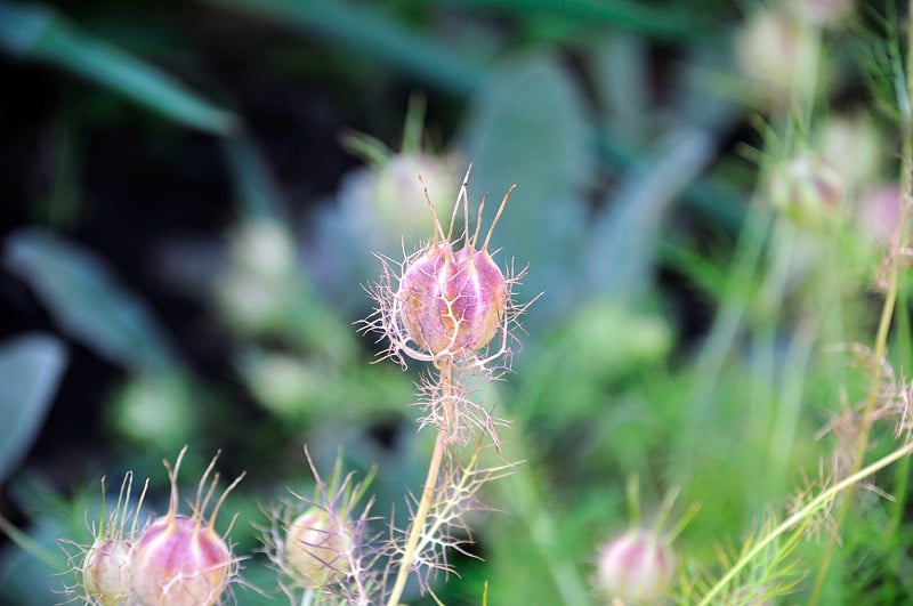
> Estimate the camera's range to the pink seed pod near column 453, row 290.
around 325 mm
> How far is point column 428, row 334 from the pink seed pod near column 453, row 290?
around 12 mm
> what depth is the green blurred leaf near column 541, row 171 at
around 689 mm
